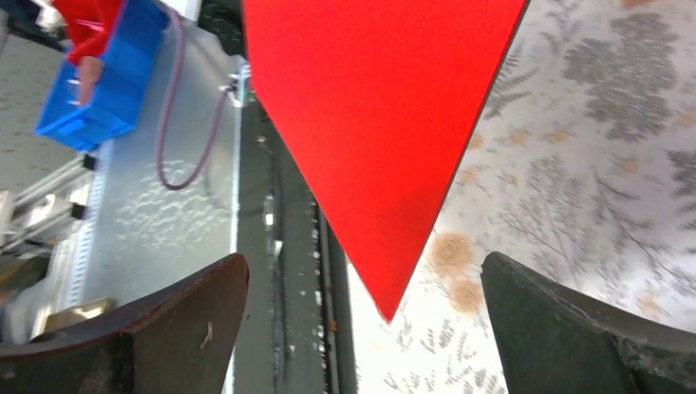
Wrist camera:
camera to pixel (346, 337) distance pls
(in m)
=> approximately 0.398 m
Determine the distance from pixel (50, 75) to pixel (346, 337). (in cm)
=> approximately 250.6 cm
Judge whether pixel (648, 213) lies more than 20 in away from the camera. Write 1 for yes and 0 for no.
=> 0
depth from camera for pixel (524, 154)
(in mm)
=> approximately 371 mm
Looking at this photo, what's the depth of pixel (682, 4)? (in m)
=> approximately 0.348 m
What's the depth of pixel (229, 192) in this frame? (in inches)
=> approximately 22.4 in
